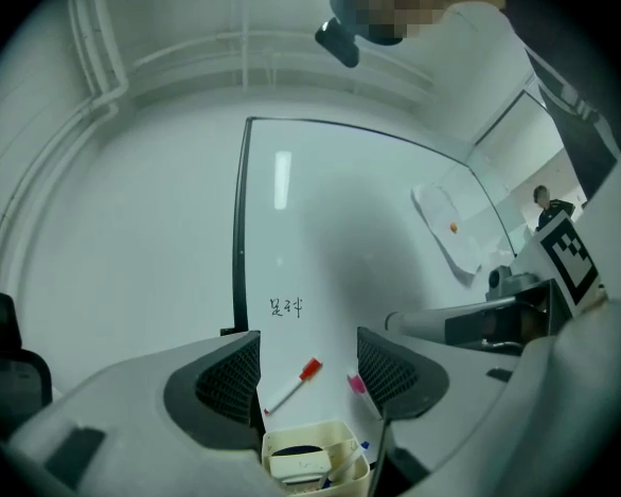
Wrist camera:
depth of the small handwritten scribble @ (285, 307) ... 0.230 m.
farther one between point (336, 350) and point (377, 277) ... Point (377, 277).
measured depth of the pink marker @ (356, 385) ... 0.195 m.
